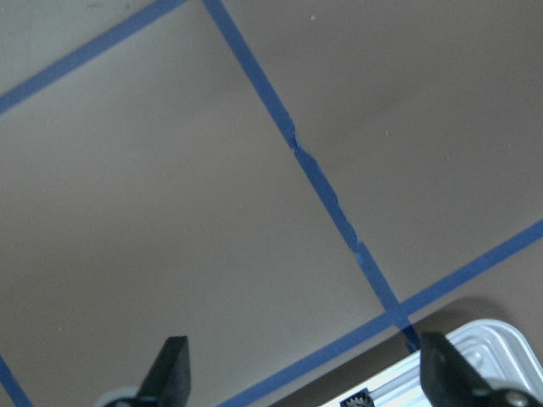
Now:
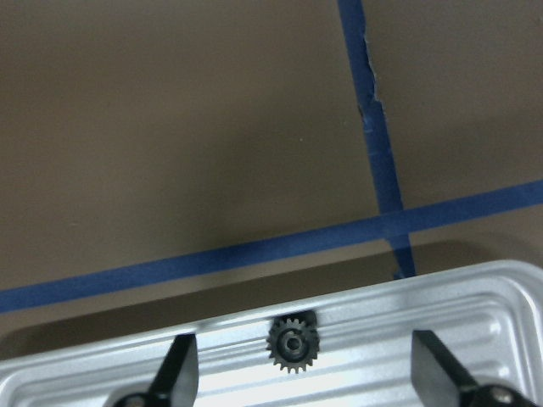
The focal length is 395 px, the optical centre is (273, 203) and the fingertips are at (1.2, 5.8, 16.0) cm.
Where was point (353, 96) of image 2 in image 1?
[344, 244]
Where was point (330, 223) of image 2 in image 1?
[356, 326]
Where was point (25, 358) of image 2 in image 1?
out of view
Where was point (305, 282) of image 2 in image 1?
[355, 369]
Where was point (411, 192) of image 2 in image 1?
[400, 291]
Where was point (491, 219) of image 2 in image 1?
[456, 291]
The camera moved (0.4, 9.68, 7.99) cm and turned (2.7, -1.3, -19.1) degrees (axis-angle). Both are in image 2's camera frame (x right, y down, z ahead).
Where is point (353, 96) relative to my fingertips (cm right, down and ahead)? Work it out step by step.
In image 1: (344, 244)
Lens distortion: small
Corrected for the turn = (344, 244) rotated by (-2.7, 1.3, 19.1) degrees = (333, 286)
Parallax in y = 286 − 96 = 190 px
Pixels from centre = 286 − 203 = 83 px
Depth = (focal length × move down − pixels from centre × move ahead) / parallax = (395 × 9.68 − 83 × 7.99) / 190 = (3823.6 − 663.17) / 190 = 3160.43 / 190 = 16.6 cm
Right of the camera = (x − centre x) × depth / focal length = (353 − 273) × 16.6 / 395 = 3.4 cm
Down from the camera = (y − centre y) × depth / focal length = (96 − 203) × 16.6 / 395 = -4.5 cm
From the fingertips = (right, down, depth) − fingertips = (3.4, -4.5, 16.6) − (1.2, 5.8, 16.0) = (2.2, -10.3, 0.6) cm
Would the fingertips close on that exact spot? no
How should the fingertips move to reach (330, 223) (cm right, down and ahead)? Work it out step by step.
In image 1: (356, 326)
Lens distortion: small
Corrected for the turn = (356, 326) rotated by (-2.7, 1.3, 19.1) degrees = (318, 369)
Parallax in y = 369 − 223 = 146 px
Pixels from centre = 369 − 203 = 166 px
Depth = (focal length × move down − pixels from centre × move ahead) / parallax = (395 × 9.68 − 166 × 7.99) / 146 = (3823.6 − 1326.34) / 146 = 2497.26 / 146 = 17.1 cm
Right of the camera = (x − centre x) × depth / focal length = (330 − 273) × 17.1 / 395 = 2.5 cm
Down from the camera = (y − centre y) × depth / focal length = (223 − 203) × 17.1 / 395 = 0.9 cm
From the fingertips = (right, down, depth) − fingertips = (2.5, 0.9, 17.1) − (1.2, 5.8, 16.0) = (1.3, -4.9, 1.1) cm
Would the fingertips close on that exact spot? no
